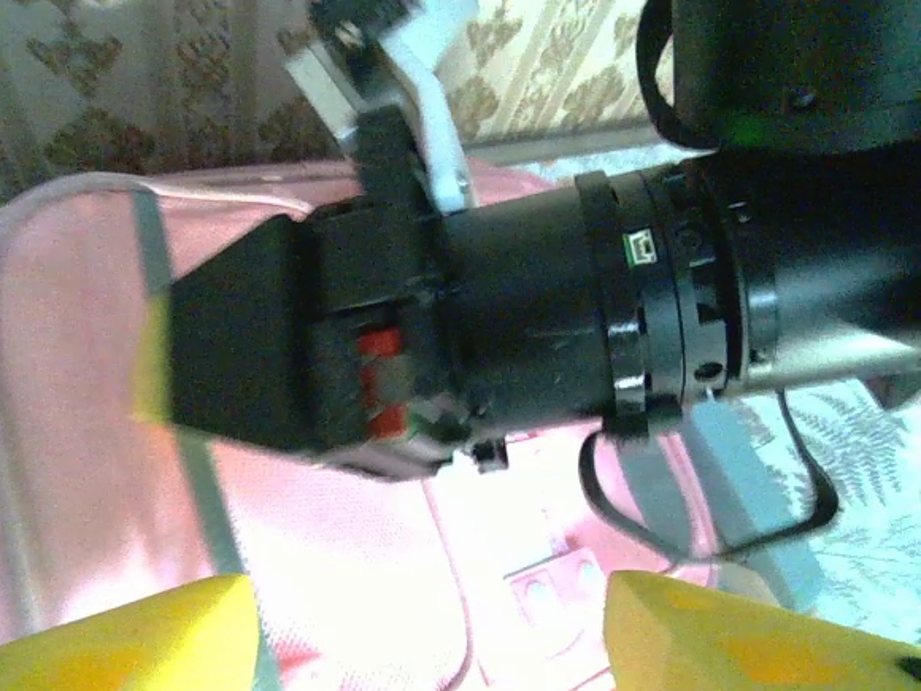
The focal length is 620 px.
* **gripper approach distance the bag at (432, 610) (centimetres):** 11.6
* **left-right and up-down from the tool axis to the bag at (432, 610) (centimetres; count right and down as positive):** [0.4, 12.6]
